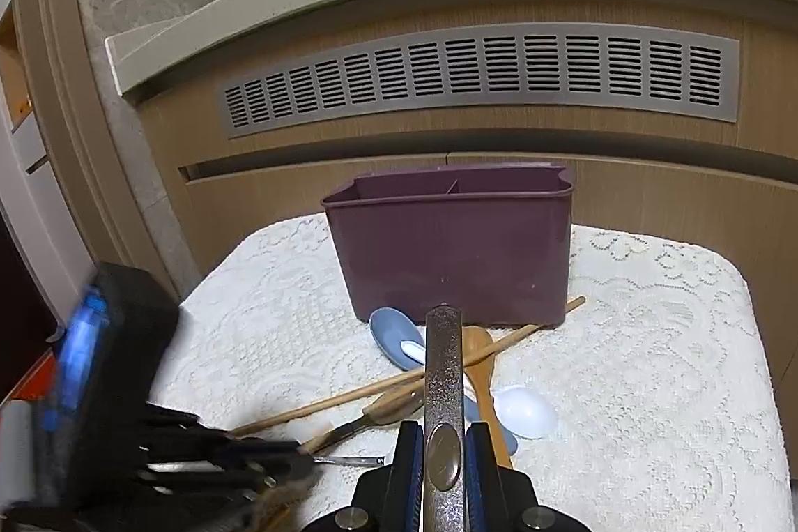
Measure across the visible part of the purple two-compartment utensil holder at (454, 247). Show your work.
Real size ≈ 17.5 cm
Opposite edges: (334, 246), (569, 246)
Size in the image = 569 - 334 = 235 px
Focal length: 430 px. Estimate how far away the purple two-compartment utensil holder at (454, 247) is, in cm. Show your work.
Distance from the camera = focal length · real size / size in the image = 430 · 17.5 / 235 = 32.0 cm
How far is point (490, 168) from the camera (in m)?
0.327
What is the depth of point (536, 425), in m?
0.262
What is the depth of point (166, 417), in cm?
19.8
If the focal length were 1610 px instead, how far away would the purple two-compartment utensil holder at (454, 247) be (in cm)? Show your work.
Distance from the camera = focal length · real size / size in the image = 1610 · 17.5 / 235 = 119.9 cm
